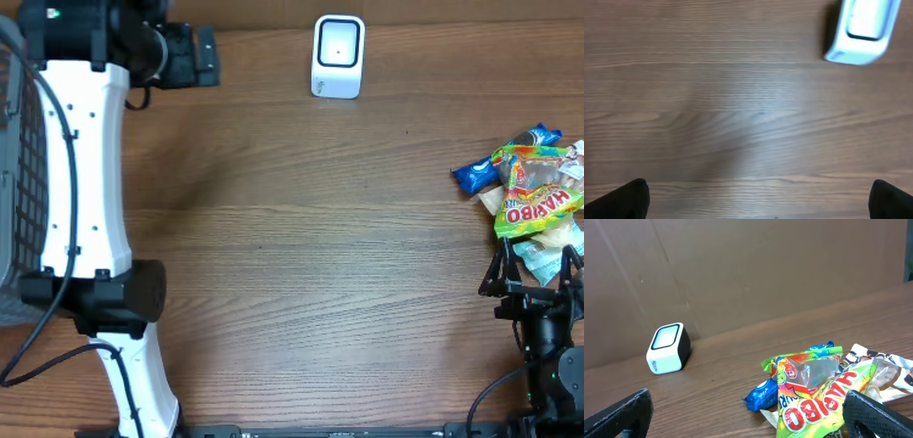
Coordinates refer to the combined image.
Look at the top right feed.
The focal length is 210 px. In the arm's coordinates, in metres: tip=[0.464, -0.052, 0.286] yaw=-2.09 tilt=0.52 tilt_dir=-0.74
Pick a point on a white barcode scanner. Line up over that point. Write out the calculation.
White barcode scanner: at (864, 31)
Where the gripper would land: (735, 143)
Gap right in the picture: about 0.205 m
Gap up in the picture: about 0.190 m
Picture right, in the arm's axes = (cos(yaw), sin(yaw)) = (cos(-2.09), sin(-2.09)) = (-0.496, -0.868)
Picture up, in the arm's axes = (-sin(yaw), cos(yaw)) = (0.868, -0.496)
Move = gap right * picture right + gap up * picture up = 0.205 * (-0.496, -0.868) + 0.190 * (0.868, -0.496) = (0.063, -0.272) m
Goal = tip + move = (0.464, -0.052) + (0.063, -0.272) = (0.527, -0.324) m
Length of the move = sqrt(0.063^2 + (-0.272)^2) = 0.279 m
Lined up already (within 0.02 m)? 0.279 >= 0.02, so no
